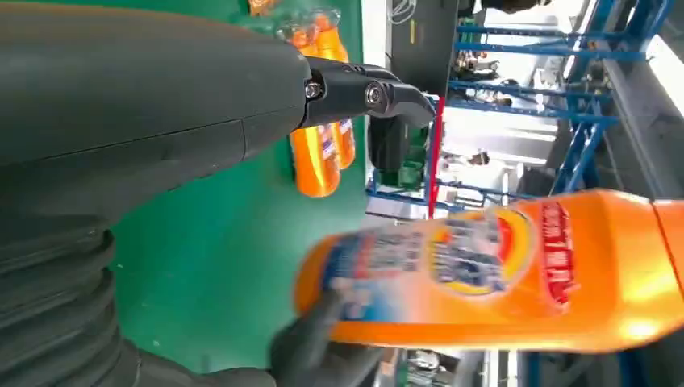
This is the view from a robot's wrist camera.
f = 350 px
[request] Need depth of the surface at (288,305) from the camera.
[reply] 67.4 centimetres
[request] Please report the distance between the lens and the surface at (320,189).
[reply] 58.9 centimetres
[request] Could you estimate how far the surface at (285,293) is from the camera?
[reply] 65.4 centimetres
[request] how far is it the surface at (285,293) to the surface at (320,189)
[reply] 21.8 centimetres
